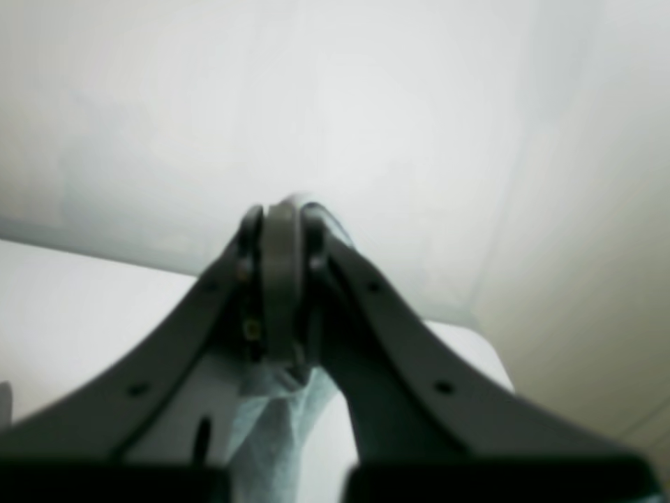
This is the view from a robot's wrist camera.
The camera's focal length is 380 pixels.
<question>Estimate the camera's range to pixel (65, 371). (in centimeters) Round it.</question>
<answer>42</answer>
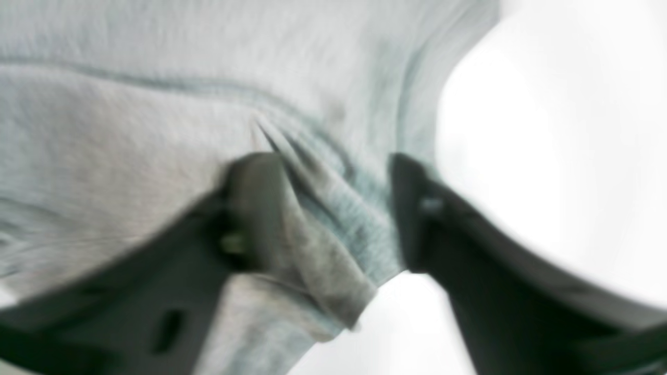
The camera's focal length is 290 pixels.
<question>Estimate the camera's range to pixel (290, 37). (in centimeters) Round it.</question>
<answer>15</answer>
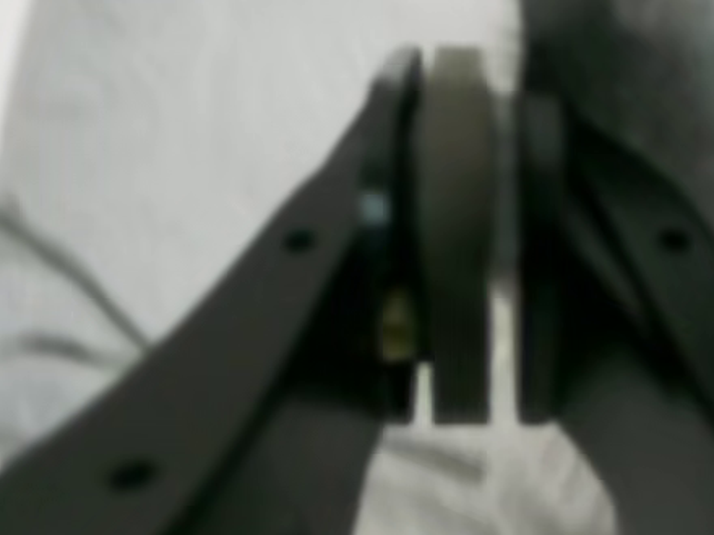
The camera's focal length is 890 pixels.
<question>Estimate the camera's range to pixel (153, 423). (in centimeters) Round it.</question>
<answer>7</answer>
